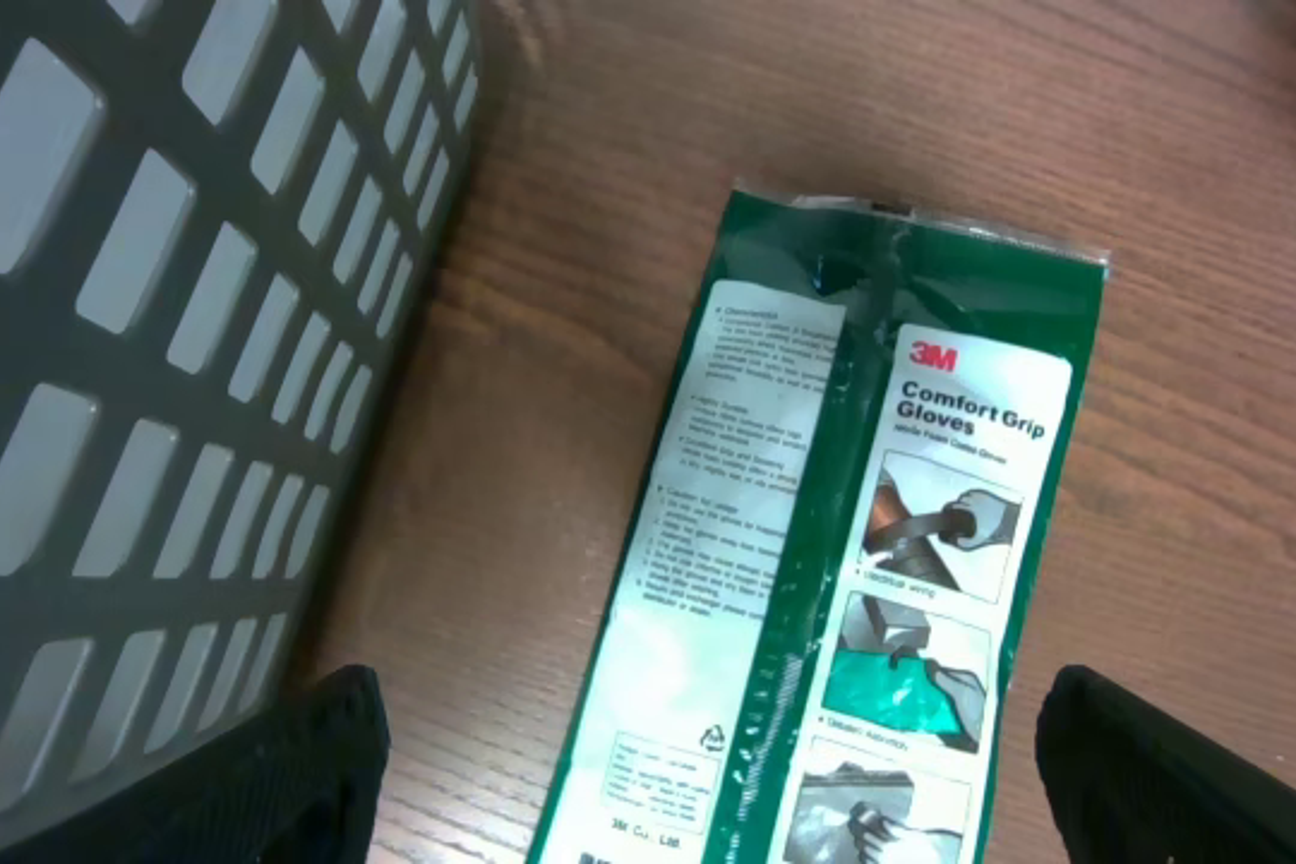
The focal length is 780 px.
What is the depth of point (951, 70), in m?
0.321
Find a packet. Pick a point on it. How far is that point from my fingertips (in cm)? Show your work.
Where the fingertips would meet: pixel (699, 709), depth ≈ 9.5 cm
Packet: pixel (793, 697), depth ≈ 24.7 cm
Forward = object depth - fingertip depth = 24.7 - 9.5 = 15.2 cm
Right of the fingertips ≈ 2.8 cm
Down from the fingertips ≈ 5.0 cm
Straight-line distance = √(forward² + right² + down²) = √(15.2² + 2.8² + 5.0²) = 16.2 cm
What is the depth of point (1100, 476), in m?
0.287
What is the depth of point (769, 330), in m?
0.275
